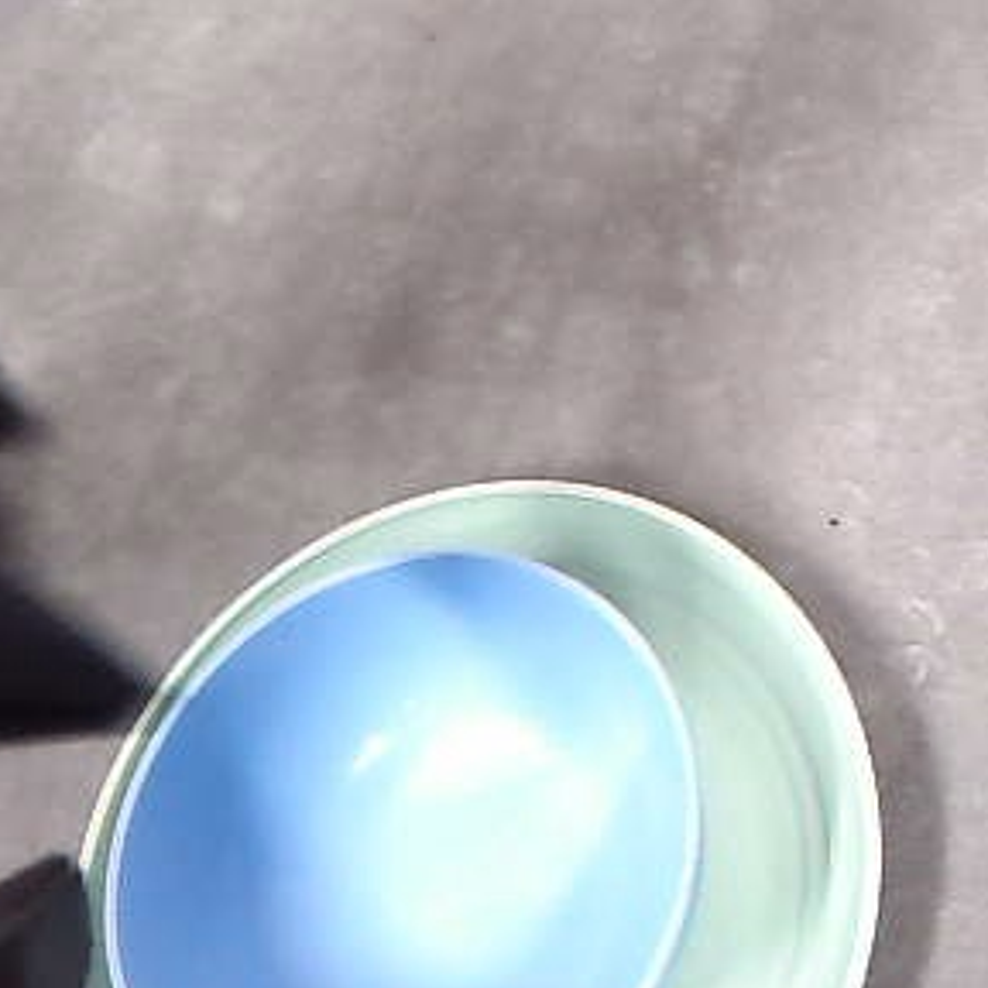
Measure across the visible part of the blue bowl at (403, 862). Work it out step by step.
Actual size ≈ 13.3 cm
Edges: (111, 857), (694, 857)
Apparent size = 694 - 111 = 583 px
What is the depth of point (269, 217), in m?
0.513
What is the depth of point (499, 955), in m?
0.378
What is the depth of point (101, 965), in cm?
37.8
